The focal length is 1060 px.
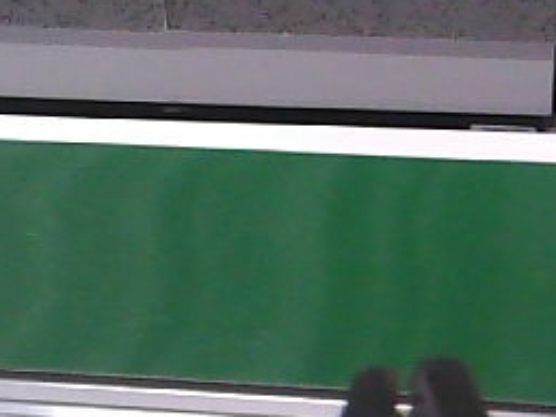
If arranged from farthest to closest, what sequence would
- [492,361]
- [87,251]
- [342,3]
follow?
[342,3]
[87,251]
[492,361]

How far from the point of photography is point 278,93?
2.070ft

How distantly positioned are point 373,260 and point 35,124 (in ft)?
1.135

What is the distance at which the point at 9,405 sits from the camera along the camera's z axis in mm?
332

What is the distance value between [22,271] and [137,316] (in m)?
0.052

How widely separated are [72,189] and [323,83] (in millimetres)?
233

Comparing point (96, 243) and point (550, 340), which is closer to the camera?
point (550, 340)

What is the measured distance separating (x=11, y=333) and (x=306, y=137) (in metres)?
0.301

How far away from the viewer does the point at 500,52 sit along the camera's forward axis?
0.588 metres

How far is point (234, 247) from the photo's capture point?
1.242 feet

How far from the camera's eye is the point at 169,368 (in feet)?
1.052

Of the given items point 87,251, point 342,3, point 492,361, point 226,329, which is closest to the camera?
point 492,361

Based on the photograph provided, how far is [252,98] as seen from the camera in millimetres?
636

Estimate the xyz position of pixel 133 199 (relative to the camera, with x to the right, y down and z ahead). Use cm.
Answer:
(-5.4, -0.4, 41.3)

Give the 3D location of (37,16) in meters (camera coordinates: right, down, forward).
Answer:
(-0.136, -0.110, 0.624)

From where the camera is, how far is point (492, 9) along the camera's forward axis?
1.851ft

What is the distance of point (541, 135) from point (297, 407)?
342 mm

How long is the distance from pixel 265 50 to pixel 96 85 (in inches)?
4.21

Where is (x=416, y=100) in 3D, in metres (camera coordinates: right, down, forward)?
(0.081, -0.063, 0.616)

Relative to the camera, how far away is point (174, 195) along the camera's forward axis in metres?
0.415

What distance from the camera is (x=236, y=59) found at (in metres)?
0.624

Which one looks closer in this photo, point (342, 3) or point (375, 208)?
point (375, 208)

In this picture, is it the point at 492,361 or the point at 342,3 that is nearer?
the point at 492,361
